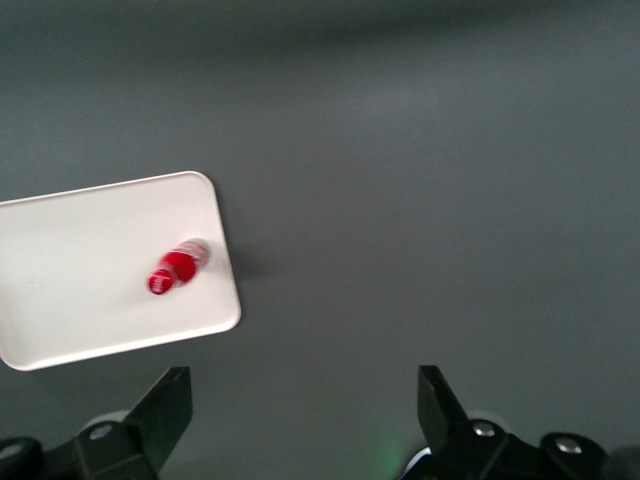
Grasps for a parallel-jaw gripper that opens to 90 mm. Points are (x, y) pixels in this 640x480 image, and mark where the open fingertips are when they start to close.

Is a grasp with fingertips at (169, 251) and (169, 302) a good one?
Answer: Yes

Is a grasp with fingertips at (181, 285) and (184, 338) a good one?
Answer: No

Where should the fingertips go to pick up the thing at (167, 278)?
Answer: [[168, 250], [178, 299]]

